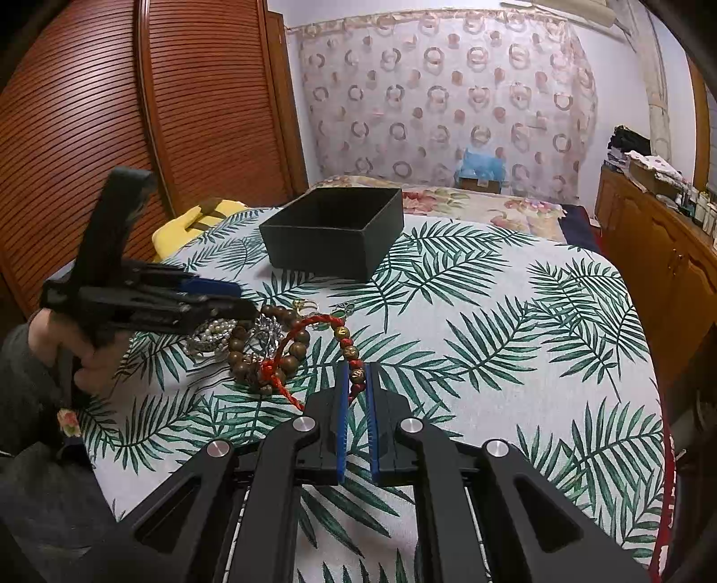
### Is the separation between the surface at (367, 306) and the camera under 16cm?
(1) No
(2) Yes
1

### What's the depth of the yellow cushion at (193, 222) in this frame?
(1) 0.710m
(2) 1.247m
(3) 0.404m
1

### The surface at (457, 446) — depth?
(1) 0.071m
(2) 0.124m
1

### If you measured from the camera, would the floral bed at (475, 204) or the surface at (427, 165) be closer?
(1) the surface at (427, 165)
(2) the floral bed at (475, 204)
2

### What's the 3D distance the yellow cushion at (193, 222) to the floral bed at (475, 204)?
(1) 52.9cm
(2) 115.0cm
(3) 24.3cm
2

